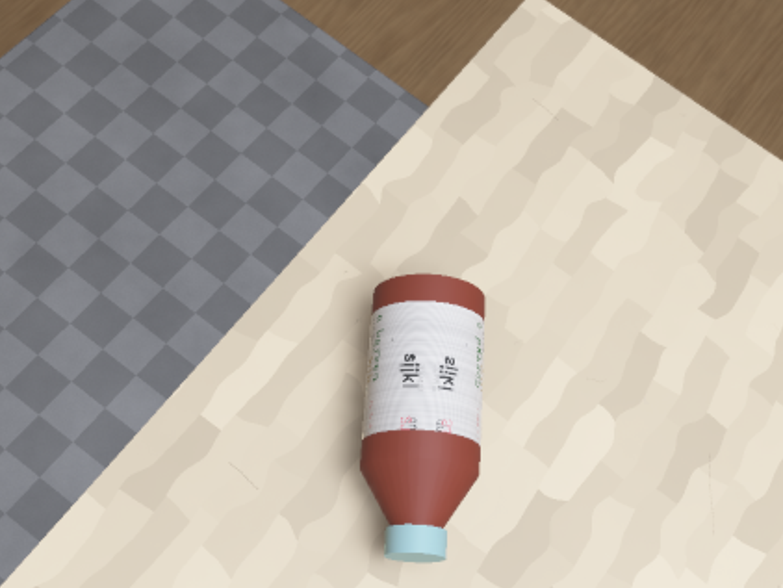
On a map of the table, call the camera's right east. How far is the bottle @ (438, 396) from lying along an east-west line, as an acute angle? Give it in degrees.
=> 86
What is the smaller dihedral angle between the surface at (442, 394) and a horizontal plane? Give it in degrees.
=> 11
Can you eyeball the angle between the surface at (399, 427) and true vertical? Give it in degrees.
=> 62
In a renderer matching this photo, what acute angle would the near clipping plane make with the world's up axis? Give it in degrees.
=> 66
